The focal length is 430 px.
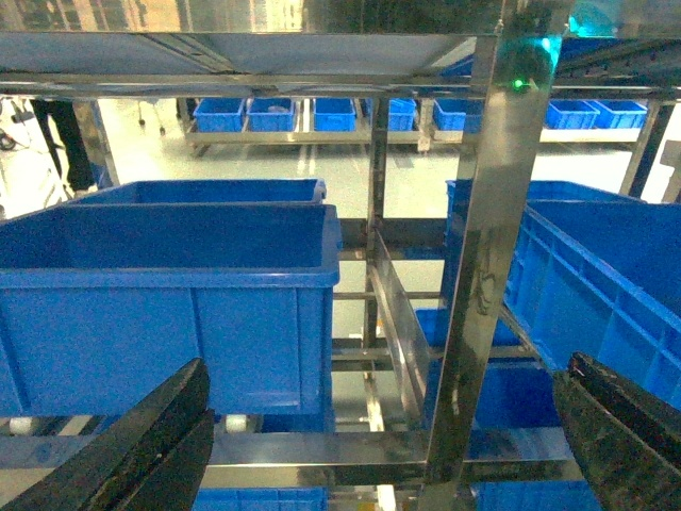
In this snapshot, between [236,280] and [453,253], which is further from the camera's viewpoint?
[236,280]

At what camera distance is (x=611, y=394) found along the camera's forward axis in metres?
0.083

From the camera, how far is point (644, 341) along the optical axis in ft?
1.196

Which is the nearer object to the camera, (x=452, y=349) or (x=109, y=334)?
(x=452, y=349)

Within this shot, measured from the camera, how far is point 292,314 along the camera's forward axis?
42.3 cm

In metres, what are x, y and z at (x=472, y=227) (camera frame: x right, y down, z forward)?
(0.082, -0.027, 0.291)

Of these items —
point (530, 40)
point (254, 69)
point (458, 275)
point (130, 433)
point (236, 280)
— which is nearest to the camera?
point (130, 433)

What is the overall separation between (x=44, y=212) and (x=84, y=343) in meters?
0.359

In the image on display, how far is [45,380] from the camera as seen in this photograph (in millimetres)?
454

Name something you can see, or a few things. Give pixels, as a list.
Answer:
- stainless-steel shelf (484, 266)

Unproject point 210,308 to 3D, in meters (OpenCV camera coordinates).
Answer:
(-0.137, 0.039, 0.416)

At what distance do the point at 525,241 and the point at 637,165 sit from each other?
0.643 meters

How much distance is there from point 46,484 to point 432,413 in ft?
1.239

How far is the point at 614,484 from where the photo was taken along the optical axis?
84mm

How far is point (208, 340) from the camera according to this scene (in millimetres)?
433

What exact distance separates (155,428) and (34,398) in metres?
0.502

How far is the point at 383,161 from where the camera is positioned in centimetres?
101.7

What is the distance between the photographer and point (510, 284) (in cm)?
66.4
